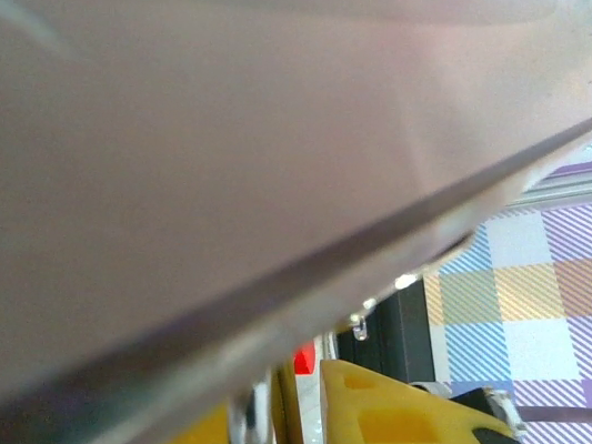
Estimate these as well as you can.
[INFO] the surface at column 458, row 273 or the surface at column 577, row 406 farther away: the surface at column 458, row 273
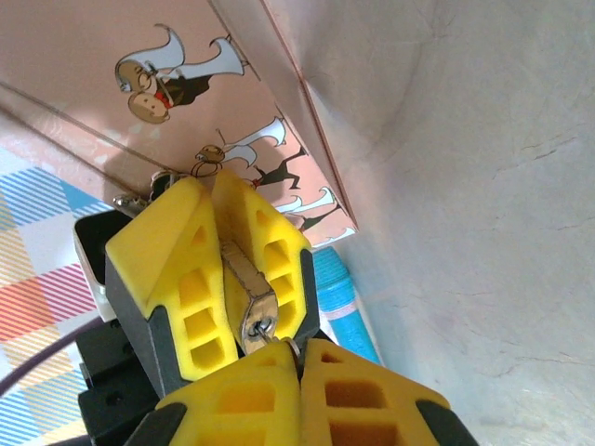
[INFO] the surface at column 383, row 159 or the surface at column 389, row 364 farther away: the surface at column 389, row 364
